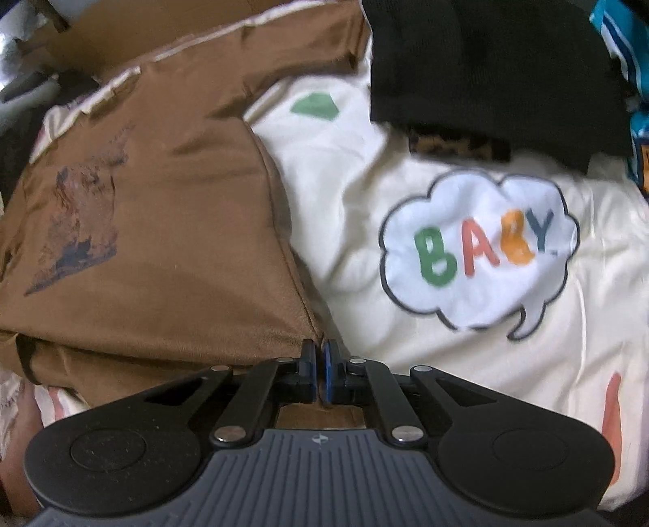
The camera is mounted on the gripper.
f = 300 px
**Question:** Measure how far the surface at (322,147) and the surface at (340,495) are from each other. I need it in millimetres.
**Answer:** 256mm

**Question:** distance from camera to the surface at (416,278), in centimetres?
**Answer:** 20.3cm

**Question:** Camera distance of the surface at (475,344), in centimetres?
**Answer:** 17.9cm

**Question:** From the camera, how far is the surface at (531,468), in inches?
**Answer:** 1.5in

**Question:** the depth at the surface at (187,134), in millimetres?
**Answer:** 289mm

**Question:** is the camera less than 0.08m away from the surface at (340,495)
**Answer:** yes

